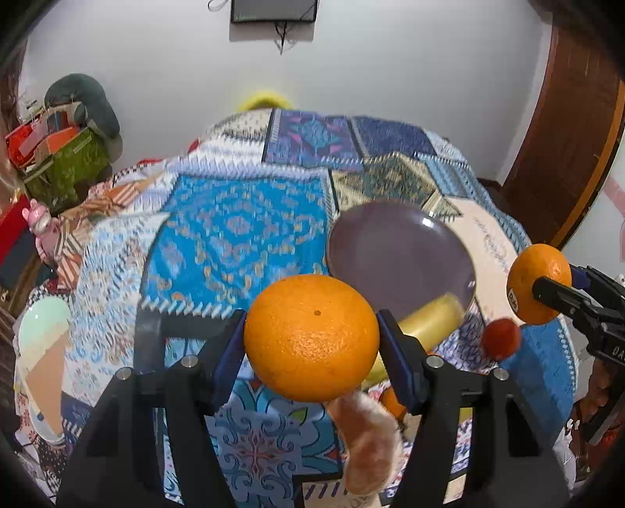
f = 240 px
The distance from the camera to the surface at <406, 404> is 6.6 centimeters.
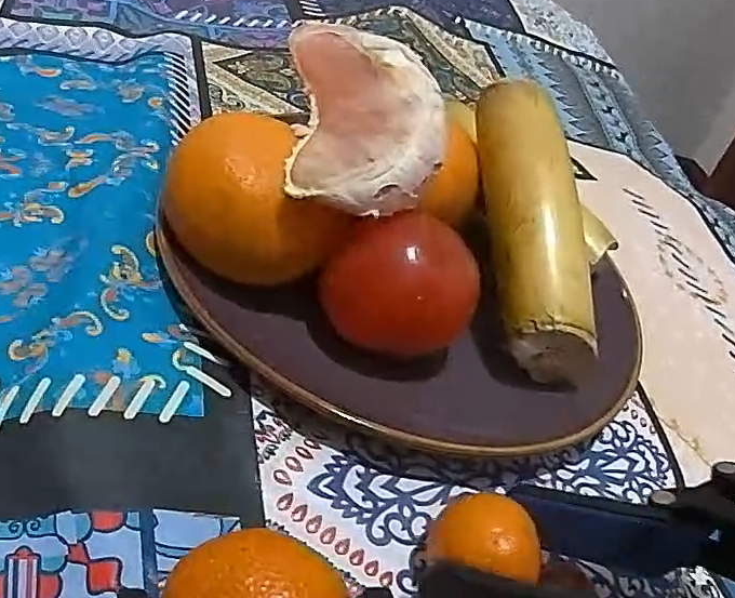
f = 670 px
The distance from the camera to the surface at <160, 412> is 17.6 centimeters.
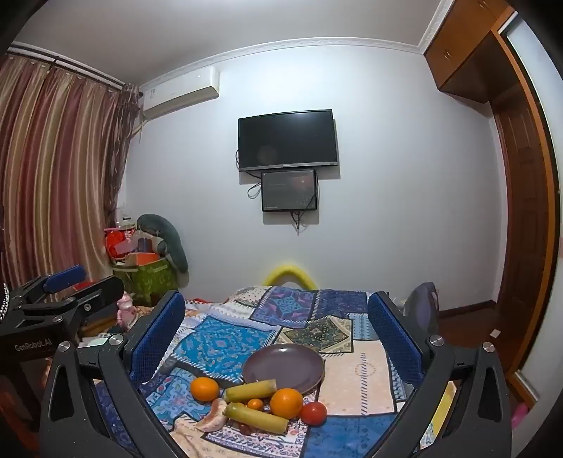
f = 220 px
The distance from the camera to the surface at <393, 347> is 8.2 centimeters.
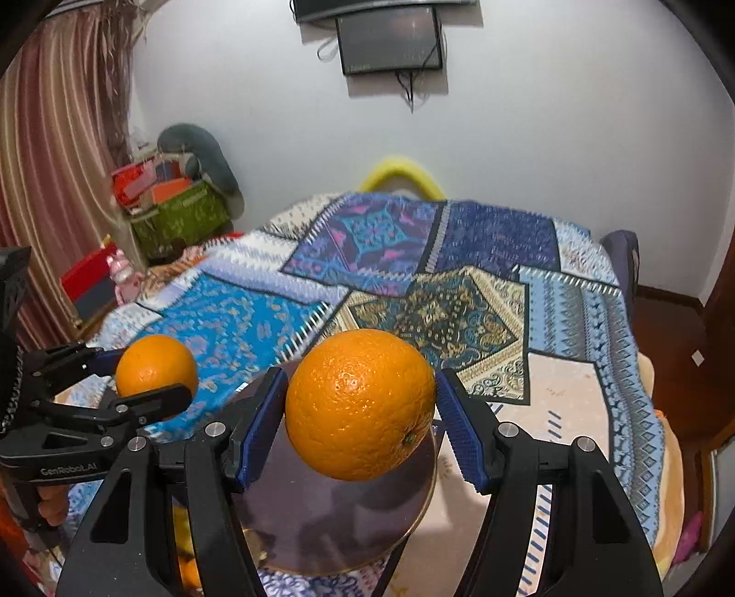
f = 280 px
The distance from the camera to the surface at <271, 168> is 128.2 centimeters.
